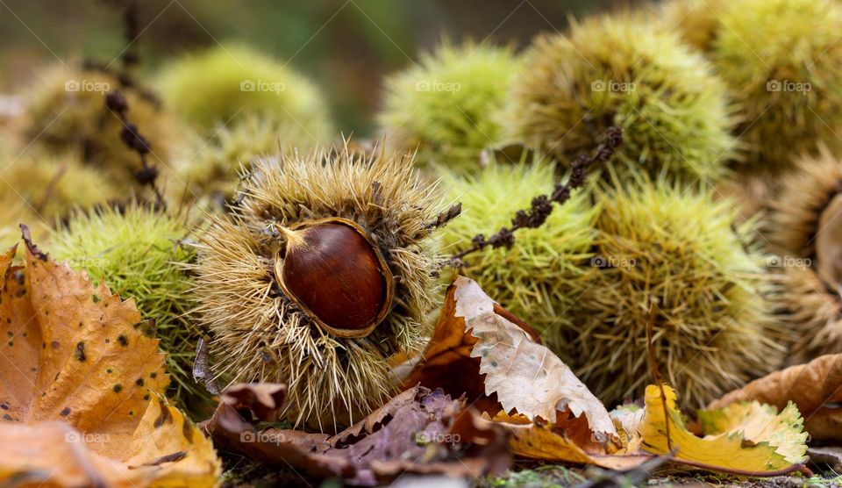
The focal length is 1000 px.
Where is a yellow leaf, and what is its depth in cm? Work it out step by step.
Pixel: (710, 445)
Edge pixels: (642, 419), (791, 464)
Apparent size = sqrt((791 - 642)^2 + (464 - 419)^2) = 156 px
Real size: about 3.2 cm
Depth = focal length * real size / apparent size = 1000 * 3.2 / 156 = 20.5 cm
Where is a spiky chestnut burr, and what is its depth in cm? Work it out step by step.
Pixel: (319, 277)
Edge pixels: (293, 419), (377, 151)
Apparent size = sqrt((377 - 293)^2 + (419 - 151)^2) = 281 px
Real size: about 6.1 cm
Depth = focal length * real size / apparent size = 1000 * 6.1 / 281 = 21.7 cm
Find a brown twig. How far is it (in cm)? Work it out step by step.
Pixel: (544, 201)
Edge pixels: (453, 266), (621, 138)
Apparent size = sqrt((621 - 453)^2 + (266 - 138)^2) = 211 px
Real size: about 5.1 cm
Depth = focal length * real size / apparent size = 1000 * 5.1 / 211 = 24.2 cm
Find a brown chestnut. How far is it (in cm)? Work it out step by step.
Pixel: (335, 276)
Edge pixels: (281, 226), (378, 323)
Apparent size = sqrt((378 - 281)^2 + (323 - 226)^2) = 137 px
Real size: about 2.9 cm
Depth = focal length * real size / apparent size = 1000 * 2.9 / 137 = 21.2 cm
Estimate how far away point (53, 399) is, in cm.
21.0
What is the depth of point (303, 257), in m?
0.21
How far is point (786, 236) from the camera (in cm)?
31.1
